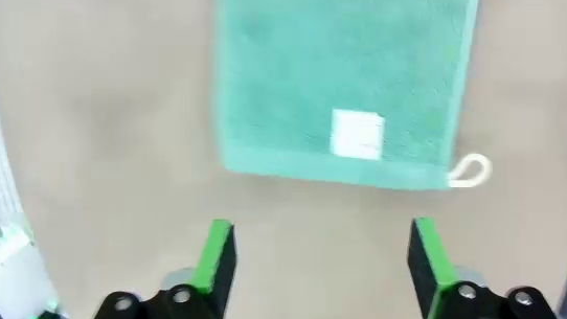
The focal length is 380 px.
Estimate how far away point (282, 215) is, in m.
0.308
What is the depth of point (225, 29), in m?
0.264
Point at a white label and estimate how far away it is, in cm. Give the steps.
Location: (356, 129)
Edge pixels: (332, 132), (382, 136)
Apparent size = √((382 - 332)² + (136 - 132)²) = 50 px
Physical size ≈ 3.7 cm
Distance = focal length × physical size / apparent size = 380 × 3.7 / 50 = 28.1 cm
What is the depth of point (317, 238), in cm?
31.1
